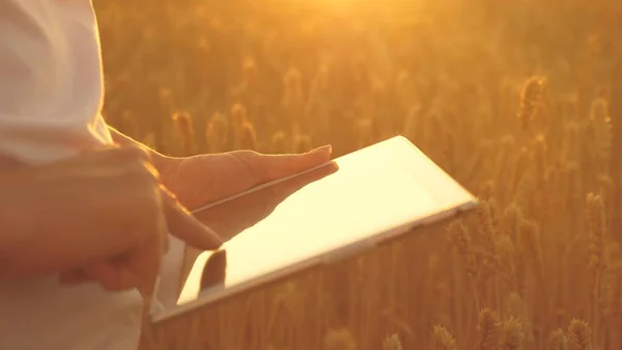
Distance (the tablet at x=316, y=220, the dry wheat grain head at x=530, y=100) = 0.69 meters
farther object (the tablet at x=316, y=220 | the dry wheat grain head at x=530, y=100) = the dry wheat grain head
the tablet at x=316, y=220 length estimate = 0.23 meters
